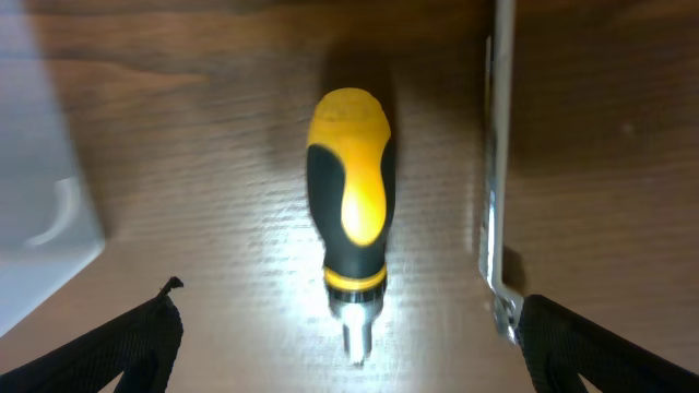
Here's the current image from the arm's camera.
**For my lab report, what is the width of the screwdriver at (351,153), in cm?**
Just about 2.3 cm.

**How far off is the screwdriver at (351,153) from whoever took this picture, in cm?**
Somewhere near 10.3 cm.

